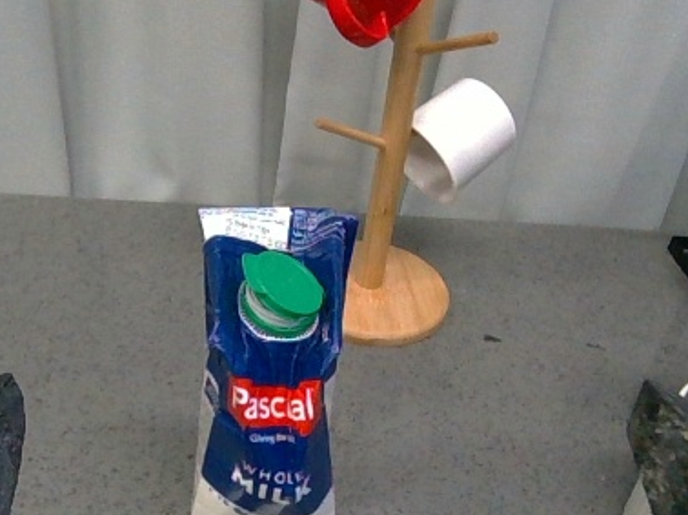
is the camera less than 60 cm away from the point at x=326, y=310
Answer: Yes
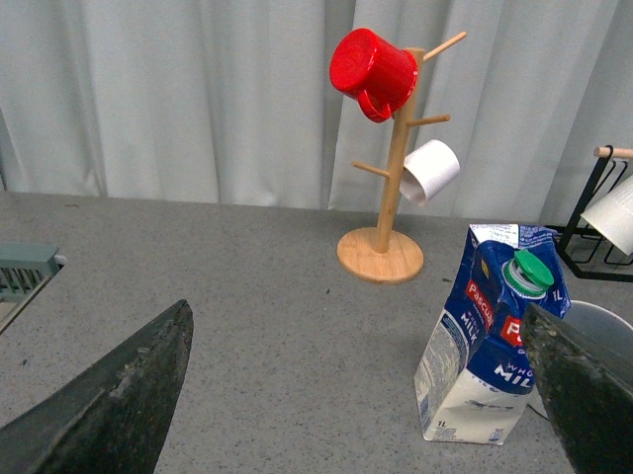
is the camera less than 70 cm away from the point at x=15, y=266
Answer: Yes
